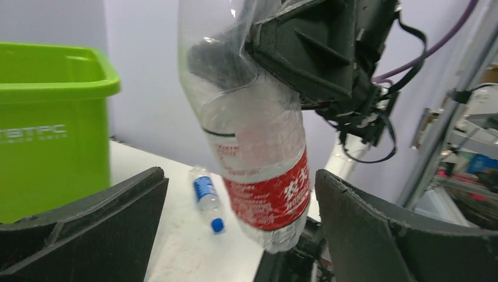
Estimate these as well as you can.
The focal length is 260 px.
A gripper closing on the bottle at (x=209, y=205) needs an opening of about 2.2 inches.
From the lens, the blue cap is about 24.2 inches away.
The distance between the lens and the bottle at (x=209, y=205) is 25.7 inches.
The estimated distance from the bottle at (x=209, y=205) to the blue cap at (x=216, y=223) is 2.2 inches.
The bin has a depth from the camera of 12.4 inches.
